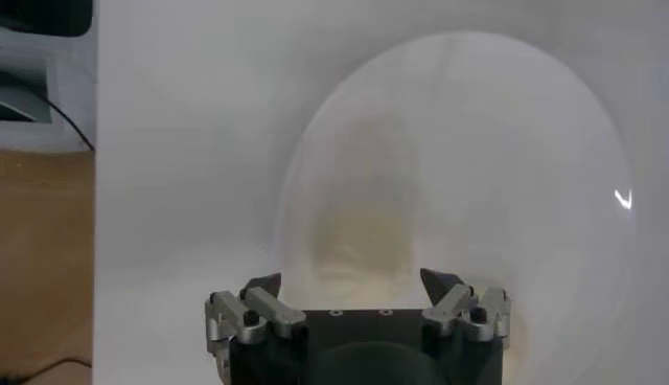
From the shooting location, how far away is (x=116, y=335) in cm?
25.1

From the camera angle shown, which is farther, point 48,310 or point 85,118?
point 48,310

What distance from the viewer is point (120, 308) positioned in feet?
0.823

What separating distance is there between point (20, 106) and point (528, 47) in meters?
0.897

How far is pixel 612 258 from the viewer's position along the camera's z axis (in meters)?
0.322

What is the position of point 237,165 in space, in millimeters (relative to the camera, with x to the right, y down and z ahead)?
(-75, -25, 260)

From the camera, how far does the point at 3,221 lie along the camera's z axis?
0.879 m

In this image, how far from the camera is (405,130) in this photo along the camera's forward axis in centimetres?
27.6

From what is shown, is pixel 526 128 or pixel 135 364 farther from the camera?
pixel 526 128

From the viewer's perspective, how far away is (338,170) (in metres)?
0.267

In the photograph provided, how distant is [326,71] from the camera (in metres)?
0.268

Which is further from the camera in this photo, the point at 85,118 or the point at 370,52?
the point at 85,118

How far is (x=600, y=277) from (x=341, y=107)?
0.958ft

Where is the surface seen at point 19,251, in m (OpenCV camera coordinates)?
(-0.830, 0.137, 0.890)

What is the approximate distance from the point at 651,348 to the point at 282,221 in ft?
1.291

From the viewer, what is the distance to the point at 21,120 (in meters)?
0.702

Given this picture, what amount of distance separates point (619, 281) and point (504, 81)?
0.226 metres
